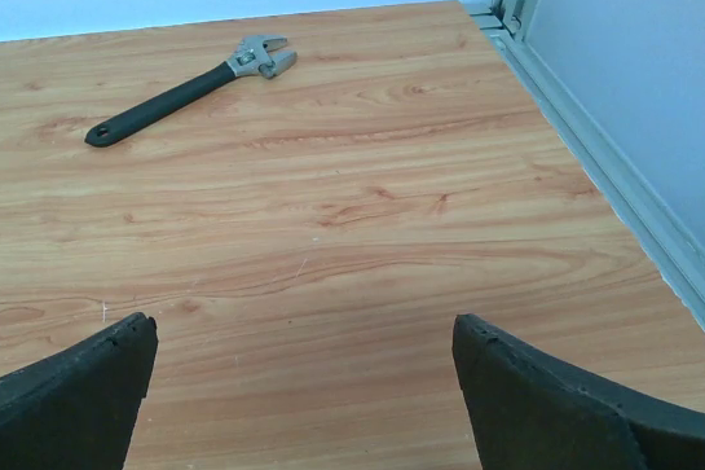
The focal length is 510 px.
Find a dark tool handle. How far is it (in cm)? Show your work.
Position in the image: (135, 119)
Endpoints: (86, 143), (232, 70)
Span in pixels = sqrt((232 - 86)^2 + (143 - 70)^2) = 163 px
True span: about 13.1 cm
Depth = focal length * true span / span in pixels = 510 * 13.1 / 163 = 41.0 cm
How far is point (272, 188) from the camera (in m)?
0.33
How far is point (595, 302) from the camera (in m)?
0.27
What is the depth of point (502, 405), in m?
0.11
